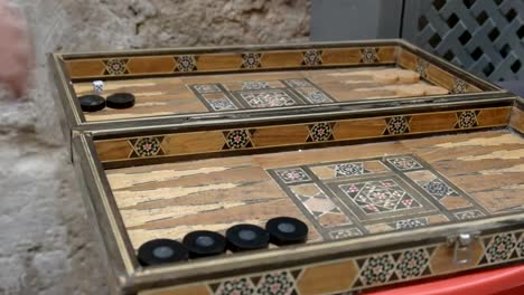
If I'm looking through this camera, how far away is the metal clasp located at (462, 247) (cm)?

70.7 cm, roughly.

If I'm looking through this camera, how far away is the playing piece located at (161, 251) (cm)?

68.7 cm, roughly.

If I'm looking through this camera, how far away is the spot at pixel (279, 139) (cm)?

85.8 cm, roughly.

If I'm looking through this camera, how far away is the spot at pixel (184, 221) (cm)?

74.5 cm, roughly.

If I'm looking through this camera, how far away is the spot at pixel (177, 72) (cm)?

98.7 cm, roughly.

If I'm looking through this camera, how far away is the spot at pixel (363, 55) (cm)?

104.9 cm, roughly.

